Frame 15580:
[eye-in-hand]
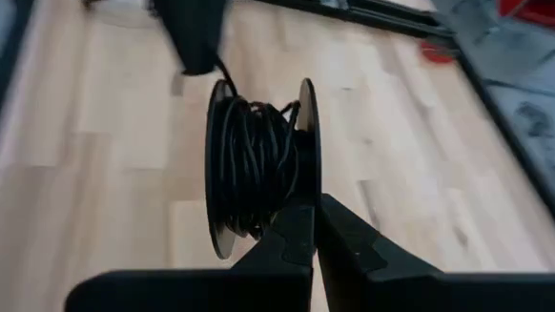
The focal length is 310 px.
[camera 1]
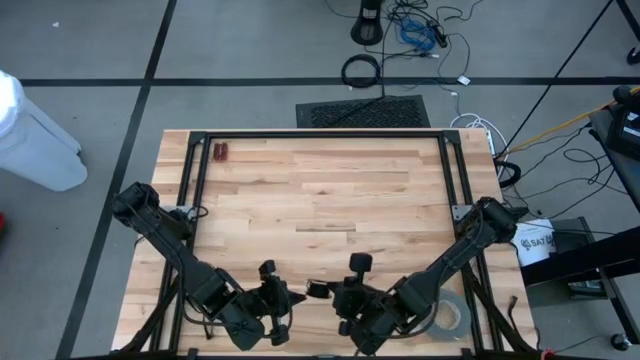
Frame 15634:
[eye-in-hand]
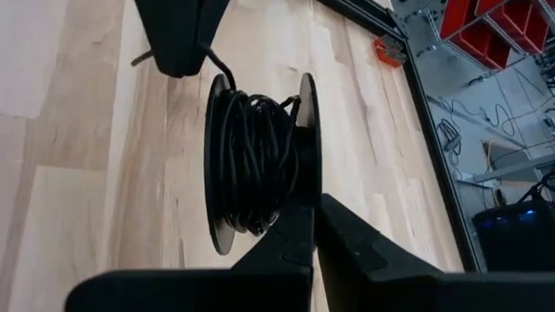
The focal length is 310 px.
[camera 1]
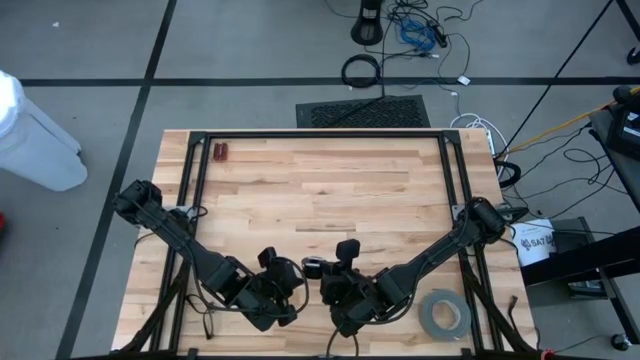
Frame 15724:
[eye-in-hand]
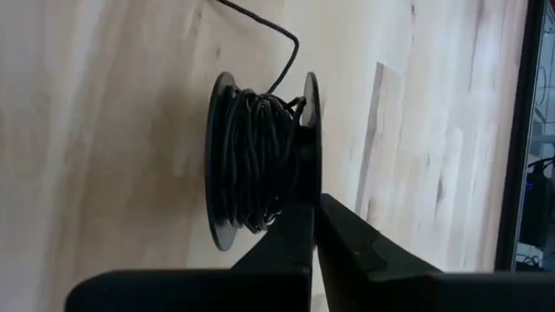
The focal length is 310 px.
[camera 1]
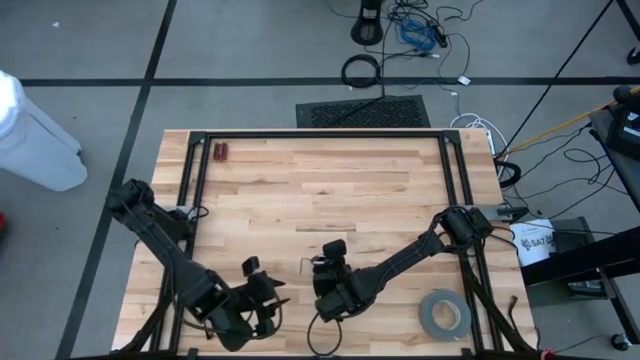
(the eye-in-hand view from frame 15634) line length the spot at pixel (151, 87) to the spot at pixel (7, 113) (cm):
10.7
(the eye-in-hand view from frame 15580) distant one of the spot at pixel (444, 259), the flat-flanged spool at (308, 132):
spot at pixel (444, 259)
